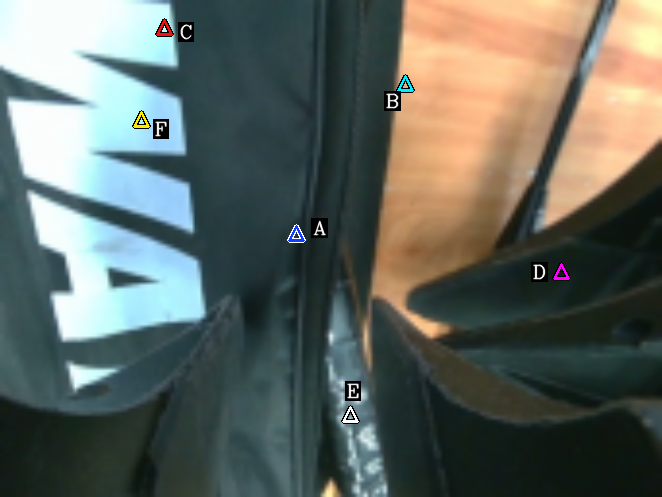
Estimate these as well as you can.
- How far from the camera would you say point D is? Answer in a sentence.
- It's roughly 6.5 inches from the lens.
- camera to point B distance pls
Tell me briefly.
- About 7.0 inches from the camera.
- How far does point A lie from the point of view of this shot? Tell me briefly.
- Somewhere near 6.6 inches.
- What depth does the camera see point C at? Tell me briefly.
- About 5.1 inches.
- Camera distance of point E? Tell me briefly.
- 7.3 inches from the camera.
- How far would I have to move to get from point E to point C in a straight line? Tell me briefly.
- Straight line: 6.2 inches.
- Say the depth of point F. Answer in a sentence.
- That's 5.4 inches.
